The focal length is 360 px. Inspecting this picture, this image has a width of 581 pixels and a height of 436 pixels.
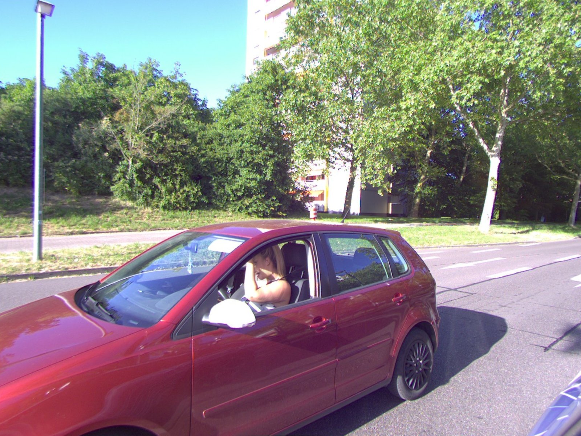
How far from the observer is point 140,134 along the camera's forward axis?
1838cm

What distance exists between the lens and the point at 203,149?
21817mm

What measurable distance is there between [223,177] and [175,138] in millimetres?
3629

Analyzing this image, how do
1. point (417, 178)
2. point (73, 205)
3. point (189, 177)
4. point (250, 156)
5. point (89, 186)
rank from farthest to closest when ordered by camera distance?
point (417, 178), point (250, 156), point (189, 177), point (89, 186), point (73, 205)

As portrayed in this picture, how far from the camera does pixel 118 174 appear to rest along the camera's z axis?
18574mm

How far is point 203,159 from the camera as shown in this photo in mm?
21704

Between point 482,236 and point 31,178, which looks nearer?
point 31,178

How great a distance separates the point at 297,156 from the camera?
21.3 metres

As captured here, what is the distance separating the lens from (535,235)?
22.8m

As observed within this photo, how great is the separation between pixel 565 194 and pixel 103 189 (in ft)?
214

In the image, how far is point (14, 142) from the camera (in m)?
17.6

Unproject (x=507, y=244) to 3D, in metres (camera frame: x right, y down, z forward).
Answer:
(10.93, 1.30, 18.48)

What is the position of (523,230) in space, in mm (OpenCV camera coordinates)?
(16639, 888, 26240)

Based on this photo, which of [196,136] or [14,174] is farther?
[196,136]

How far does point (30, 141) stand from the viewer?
18.4m

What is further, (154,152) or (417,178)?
(417,178)

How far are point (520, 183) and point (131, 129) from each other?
43514 millimetres

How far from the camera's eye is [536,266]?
37.0 feet

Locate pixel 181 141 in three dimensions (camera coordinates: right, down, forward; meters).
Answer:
(-6.10, -4.12, 19.93)

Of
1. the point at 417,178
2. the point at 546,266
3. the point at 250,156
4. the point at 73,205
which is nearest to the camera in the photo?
the point at 546,266

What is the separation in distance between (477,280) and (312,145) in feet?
46.8

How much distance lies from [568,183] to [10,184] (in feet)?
215

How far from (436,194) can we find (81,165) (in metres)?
33.2
